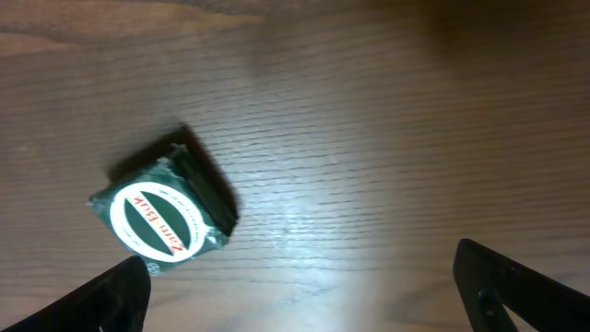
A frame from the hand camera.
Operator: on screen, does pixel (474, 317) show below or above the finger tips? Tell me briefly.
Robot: Pixel (474, 317) appears below the finger tips in the picture.
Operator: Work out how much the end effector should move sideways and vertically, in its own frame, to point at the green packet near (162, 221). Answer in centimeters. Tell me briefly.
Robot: Move 7.6 centimeters left and 3.1 centimeters down.
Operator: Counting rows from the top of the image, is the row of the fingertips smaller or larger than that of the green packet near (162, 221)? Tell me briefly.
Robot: The row number is larger for the fingertips.
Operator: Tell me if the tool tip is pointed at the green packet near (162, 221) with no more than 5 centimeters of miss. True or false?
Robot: False.
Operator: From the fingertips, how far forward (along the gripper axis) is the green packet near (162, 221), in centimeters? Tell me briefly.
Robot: Close to 7.2 centimeters.
